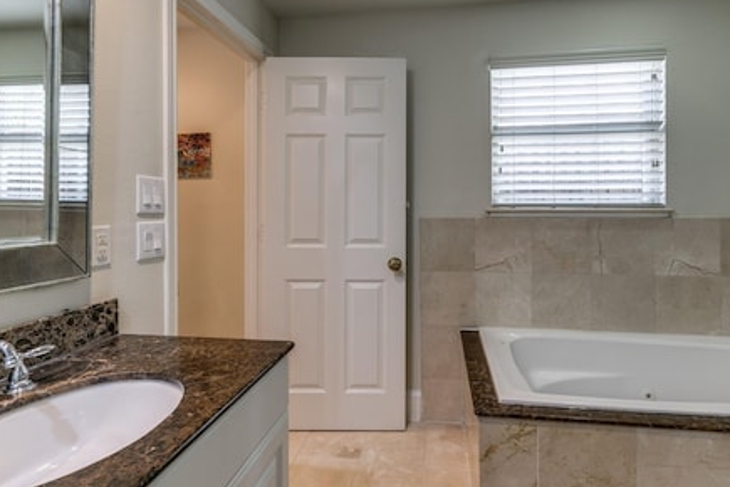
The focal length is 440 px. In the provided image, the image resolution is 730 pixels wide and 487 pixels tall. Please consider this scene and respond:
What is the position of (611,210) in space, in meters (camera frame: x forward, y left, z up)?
(2.26, -1.31, 0.18)

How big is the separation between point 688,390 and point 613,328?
0.43 metres

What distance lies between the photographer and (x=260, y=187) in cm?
237

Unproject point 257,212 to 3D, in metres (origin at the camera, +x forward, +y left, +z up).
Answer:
(2.39, 0.58, 0.18)

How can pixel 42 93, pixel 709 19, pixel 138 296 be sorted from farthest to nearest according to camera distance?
pixel 709 19 → pixel 138 296 → pixel 42 93

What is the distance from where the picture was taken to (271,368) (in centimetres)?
113

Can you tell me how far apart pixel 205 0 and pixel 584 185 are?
204 centimetres

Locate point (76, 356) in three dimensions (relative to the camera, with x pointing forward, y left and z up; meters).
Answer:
(1.17, 0.73, -0.28)

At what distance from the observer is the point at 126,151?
1356 mm

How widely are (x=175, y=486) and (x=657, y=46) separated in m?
2.71

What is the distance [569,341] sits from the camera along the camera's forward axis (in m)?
2.30

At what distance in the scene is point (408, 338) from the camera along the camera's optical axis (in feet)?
8.34

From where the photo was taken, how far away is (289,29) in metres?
2.50

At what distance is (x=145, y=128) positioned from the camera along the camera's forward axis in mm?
1428

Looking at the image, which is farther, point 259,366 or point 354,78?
point 354,78

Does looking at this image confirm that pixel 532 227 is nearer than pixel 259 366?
No

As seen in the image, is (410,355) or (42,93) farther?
(410,355)

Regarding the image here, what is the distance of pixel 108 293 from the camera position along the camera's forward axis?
132 cm

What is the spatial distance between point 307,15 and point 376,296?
1663 millimetres

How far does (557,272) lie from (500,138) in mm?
798

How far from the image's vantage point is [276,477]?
4.03 feet

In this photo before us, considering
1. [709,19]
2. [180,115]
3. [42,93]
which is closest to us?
[42,93]

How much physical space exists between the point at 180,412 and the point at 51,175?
27.4 inches
